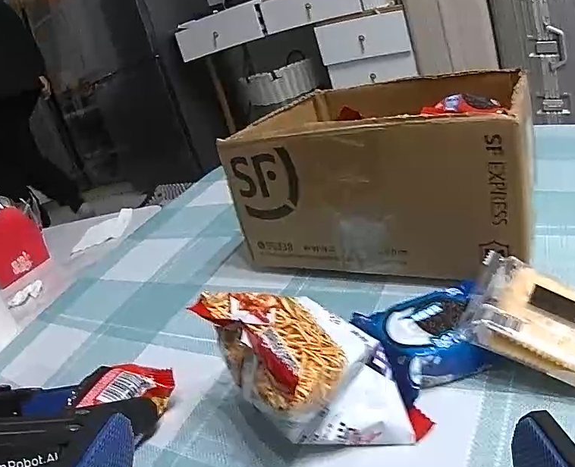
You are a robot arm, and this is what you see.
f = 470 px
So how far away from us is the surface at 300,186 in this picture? I'd say 293 millimeters.
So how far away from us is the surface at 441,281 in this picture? I'd say 277 millimeters.
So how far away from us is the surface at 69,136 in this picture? I'd say 2589 millimeters.
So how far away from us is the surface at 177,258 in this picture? I'd say 433 millimeters.
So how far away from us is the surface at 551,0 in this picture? I'd say 1251 millimeters.
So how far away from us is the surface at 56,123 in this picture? I'd say 2569 millimeters.
